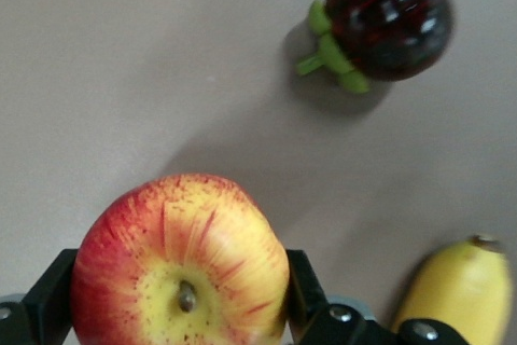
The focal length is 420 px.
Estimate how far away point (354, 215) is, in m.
0.232
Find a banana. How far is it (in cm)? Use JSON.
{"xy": [460, 288], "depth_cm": 20.0}
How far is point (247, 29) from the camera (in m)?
0.239
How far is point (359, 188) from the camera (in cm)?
23.3
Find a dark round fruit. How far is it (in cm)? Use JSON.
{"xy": [389, 9], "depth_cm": 18.6}
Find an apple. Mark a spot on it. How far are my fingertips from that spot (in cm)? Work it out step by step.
Where the fingertips would meet: pixel (182, 279), depth ≈ 16.4 cm
Apple: pixel (180, 273), depth ≈ 12.4 cm
Forward = object depth − fingertip depth = 12.4 − 16.4 = -4.0 cm
Right of the fingertips ≈ 0.2 cm
Down from the fingertips ≈ -1.7 cm
Distance = √(forward² + right² + down²) = √((-4.0)² + 0.2² + (-1.7)²) = 4.4 cm
